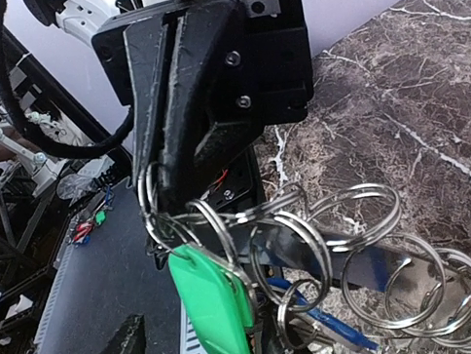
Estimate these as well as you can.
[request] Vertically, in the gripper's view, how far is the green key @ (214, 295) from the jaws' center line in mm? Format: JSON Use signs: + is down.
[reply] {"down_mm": -24}
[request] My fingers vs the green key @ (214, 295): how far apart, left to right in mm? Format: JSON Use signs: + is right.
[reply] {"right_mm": 3}
